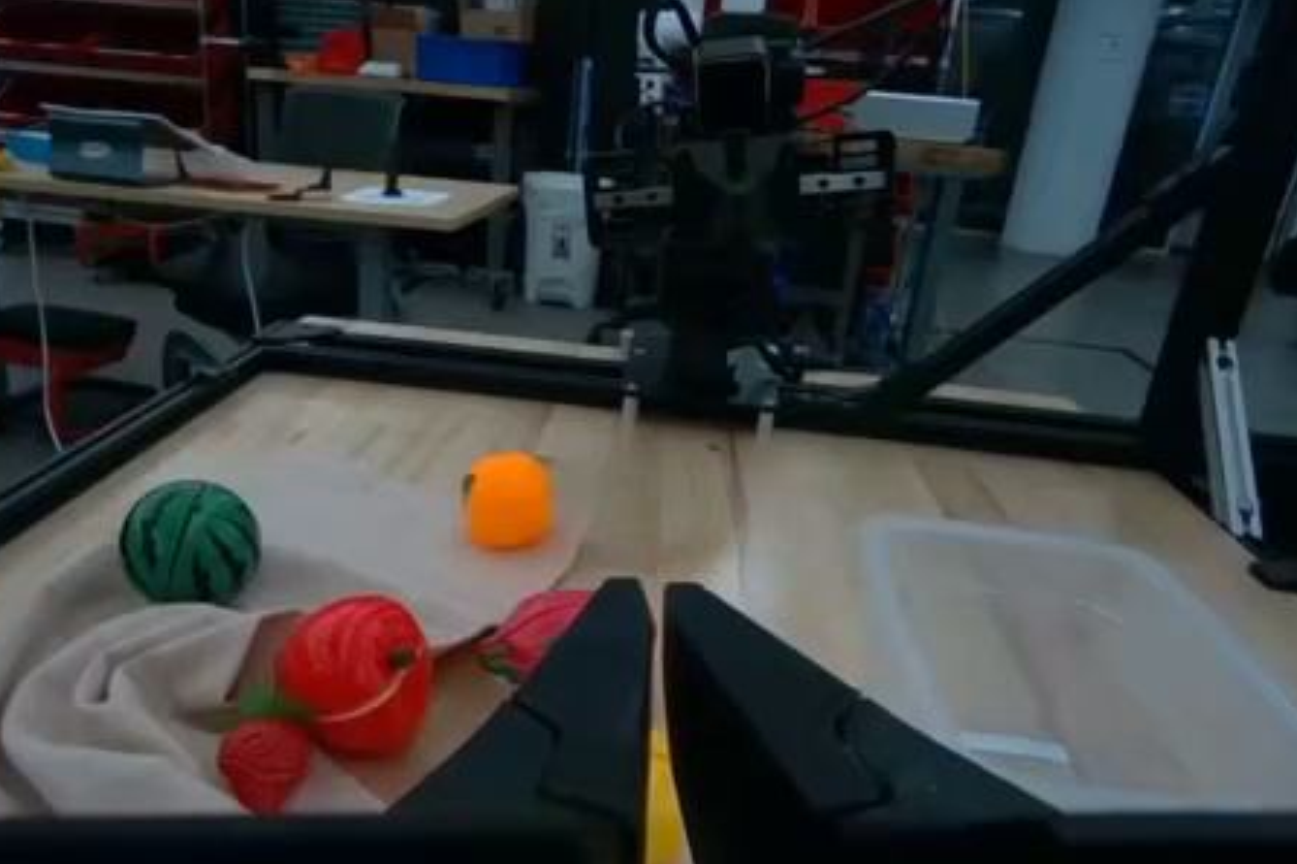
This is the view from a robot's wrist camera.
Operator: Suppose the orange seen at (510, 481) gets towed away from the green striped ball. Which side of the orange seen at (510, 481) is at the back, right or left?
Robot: left
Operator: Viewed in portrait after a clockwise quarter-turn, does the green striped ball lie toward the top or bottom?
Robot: top
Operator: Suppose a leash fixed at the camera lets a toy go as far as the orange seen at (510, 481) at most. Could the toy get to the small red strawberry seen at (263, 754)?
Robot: yes
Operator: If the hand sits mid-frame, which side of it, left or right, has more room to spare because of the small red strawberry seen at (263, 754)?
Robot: right
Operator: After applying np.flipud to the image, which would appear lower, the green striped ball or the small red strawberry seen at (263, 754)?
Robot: the green striped ball
